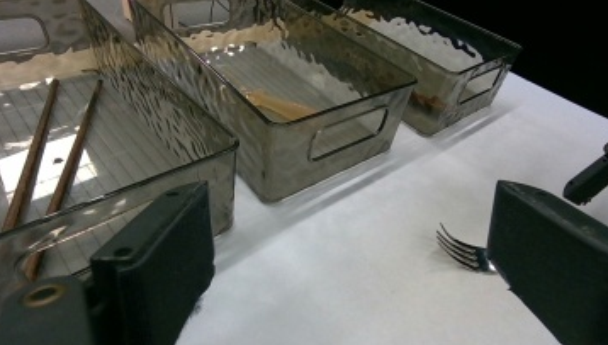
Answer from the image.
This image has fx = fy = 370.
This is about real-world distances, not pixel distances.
**how far pixel (199, 24) from pixel (420, 104)**
My estimate is 10.7 in.

**is pixel (197, 175) behind pixel (301, 26) depth-wise
Return a boolean.**
False

**Distance of pixel (199, 24) from the lens?**
17.4 in or so.

**How far does the camera sit from pixel (168, 177)?**
Roughly 7.6 in.

**Please compute the straight-line distance between pixel (386, 55) and pixel (221, 34).**
8.3 in

**From pixel (168, 177), how far is pixel (197, 175)?**
It comes to 0.7 in.

**distance from camera to pixel (386, 55)?**
15.2 in.

